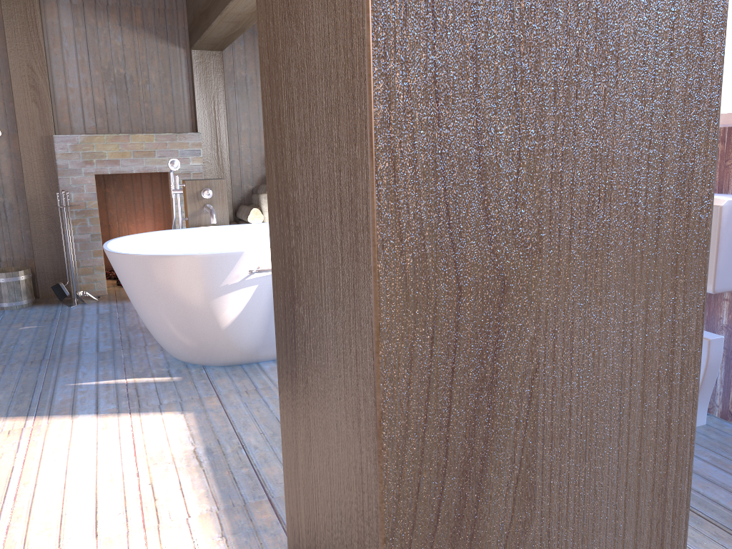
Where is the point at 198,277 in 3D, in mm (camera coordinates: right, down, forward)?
(-810, 12, 3063)

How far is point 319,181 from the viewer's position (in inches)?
16.9

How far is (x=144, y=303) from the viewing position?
3.21 m

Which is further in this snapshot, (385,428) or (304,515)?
(304,515)

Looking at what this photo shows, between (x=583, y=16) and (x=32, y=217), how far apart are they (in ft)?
17.9

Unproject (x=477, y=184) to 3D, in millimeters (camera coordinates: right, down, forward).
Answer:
(64, -52, 366)

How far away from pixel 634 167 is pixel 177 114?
5.49 meters

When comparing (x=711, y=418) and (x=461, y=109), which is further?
(x=711, y=418)

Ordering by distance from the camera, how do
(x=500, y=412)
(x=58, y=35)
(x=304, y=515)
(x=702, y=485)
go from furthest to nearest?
(x=58, y=35), (x=702, y=485), (x=304, y=515), (x=500, y=412)

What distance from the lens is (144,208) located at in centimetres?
656

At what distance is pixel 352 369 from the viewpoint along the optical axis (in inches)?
15.8

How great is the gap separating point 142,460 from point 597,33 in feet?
7.77

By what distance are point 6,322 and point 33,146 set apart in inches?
56.9

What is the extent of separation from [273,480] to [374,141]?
2045 millimetres

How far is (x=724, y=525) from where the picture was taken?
1.87 m

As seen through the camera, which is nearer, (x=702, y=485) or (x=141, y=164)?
(x=702, y=485)

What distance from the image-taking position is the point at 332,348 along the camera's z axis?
44cm

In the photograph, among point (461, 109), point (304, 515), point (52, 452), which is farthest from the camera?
point (52, 452)

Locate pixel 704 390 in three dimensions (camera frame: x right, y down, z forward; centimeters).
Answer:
(132, 45, 247)

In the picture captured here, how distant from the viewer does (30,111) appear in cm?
493

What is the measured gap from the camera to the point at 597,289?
0.41 m

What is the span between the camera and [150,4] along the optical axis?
521cm

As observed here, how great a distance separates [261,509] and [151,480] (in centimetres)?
47
